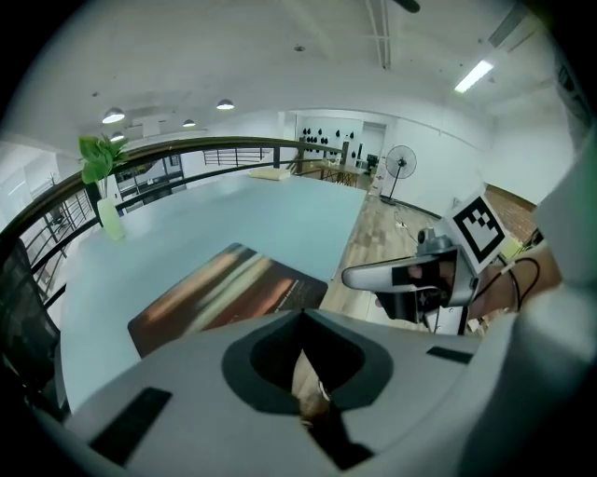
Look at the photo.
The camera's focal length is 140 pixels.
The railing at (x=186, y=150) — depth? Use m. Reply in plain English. In this image, the depth of the railing at (x=186, y=150) is roughly 0.57m.
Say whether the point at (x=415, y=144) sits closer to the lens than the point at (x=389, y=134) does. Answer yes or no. Yes.
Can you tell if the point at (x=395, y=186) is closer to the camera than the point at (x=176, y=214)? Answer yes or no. No.
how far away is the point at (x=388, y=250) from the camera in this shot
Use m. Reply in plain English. The range from the camera to the point at (x=388, y=250) is 1.60m.
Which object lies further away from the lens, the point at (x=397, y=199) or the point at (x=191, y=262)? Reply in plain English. Of the point at (x=397, y=199) and the point at (x=191, y=262), the one farther from the camera is the point at (x=397, y=199).
